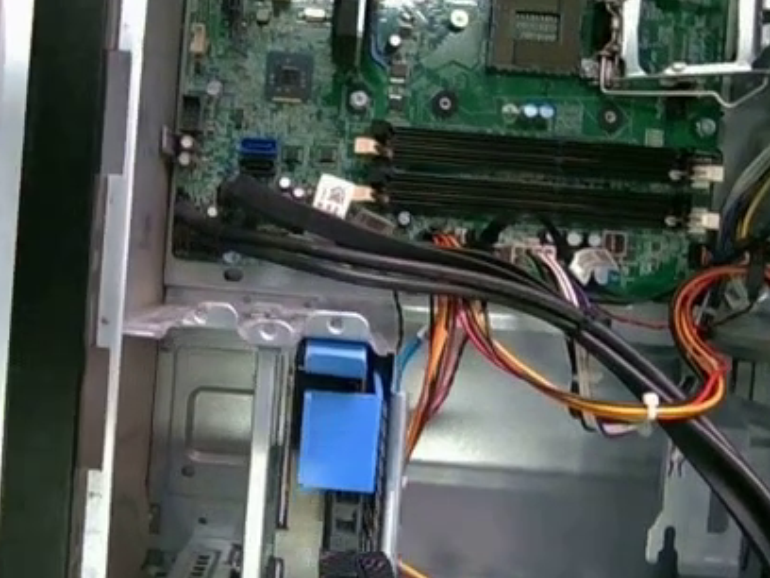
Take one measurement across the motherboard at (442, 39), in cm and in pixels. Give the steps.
True size ≈ 24.3 cm
Opposite edges: (187, 15), (747, 68)
Size in pixels = √((747 − 187)² + (68 − 15)²) = 563 px
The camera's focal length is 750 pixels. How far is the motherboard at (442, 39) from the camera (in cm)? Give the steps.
Distance = focal length × true size / size in pixels = 750 × 24.3 / 563 = 32.4 cm
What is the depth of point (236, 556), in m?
0.339
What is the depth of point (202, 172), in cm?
33.9
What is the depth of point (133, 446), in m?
0.318
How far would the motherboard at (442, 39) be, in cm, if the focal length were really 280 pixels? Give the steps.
Distance = focal length × true size / size in pixels = 280 × 24.3 / 563 = 12.1 cm
